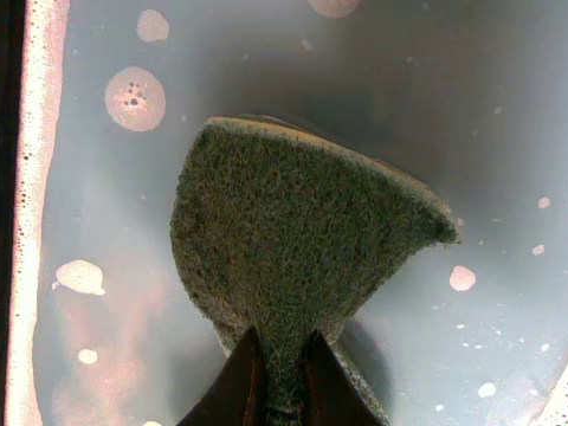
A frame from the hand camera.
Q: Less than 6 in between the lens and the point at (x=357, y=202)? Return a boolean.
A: True
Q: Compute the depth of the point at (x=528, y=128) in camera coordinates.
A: About 4.0 in
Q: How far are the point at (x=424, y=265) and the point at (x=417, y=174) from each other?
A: About 1.1 in
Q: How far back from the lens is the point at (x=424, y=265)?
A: About 4.4 in
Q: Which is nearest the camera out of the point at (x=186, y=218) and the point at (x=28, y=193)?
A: The point at (x=186, y=218)
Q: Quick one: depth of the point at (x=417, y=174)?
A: About 4.1 in
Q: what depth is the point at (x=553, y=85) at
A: About 3.9 in
